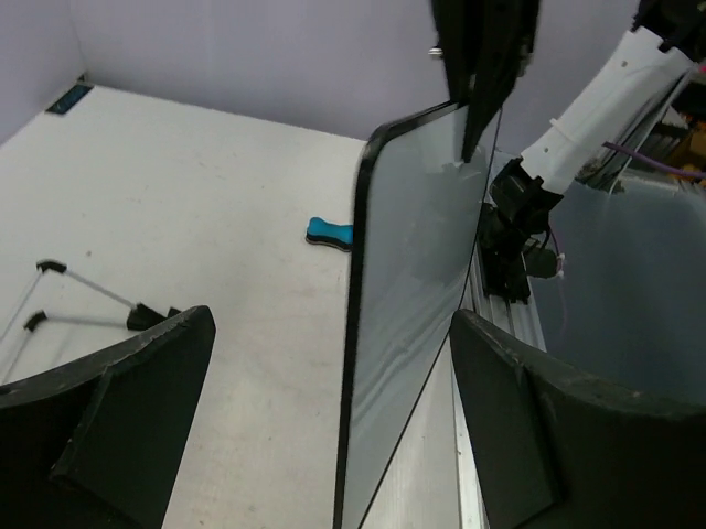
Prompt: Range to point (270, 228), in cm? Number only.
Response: 64.0

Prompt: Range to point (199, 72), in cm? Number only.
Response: 81.0

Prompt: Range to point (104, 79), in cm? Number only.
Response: 84.2

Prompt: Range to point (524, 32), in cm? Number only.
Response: 29.6

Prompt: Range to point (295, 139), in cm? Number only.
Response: 79.7

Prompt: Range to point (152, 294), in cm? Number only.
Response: 53.2

